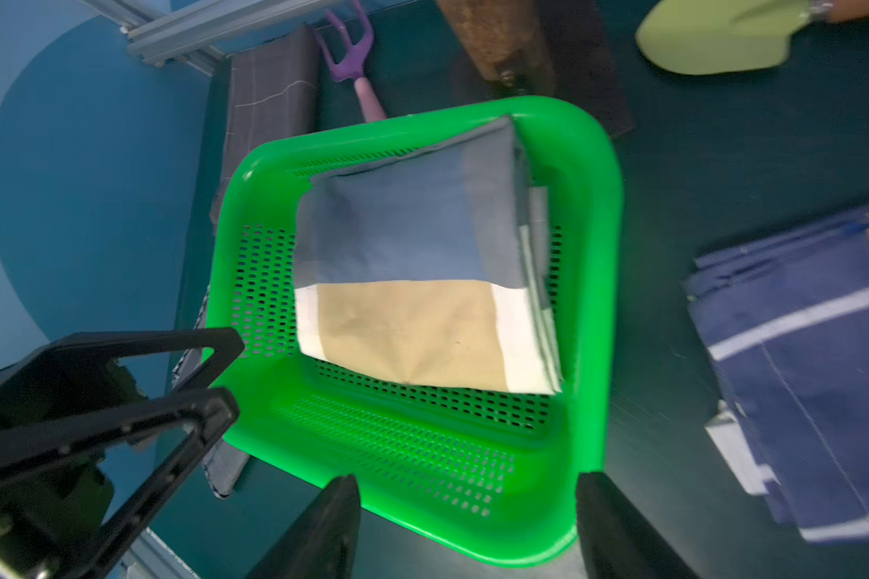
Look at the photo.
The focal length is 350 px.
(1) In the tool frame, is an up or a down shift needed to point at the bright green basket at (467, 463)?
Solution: down
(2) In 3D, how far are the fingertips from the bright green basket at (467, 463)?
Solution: 19.4 cm
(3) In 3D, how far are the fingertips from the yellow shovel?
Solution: 34.2 cm
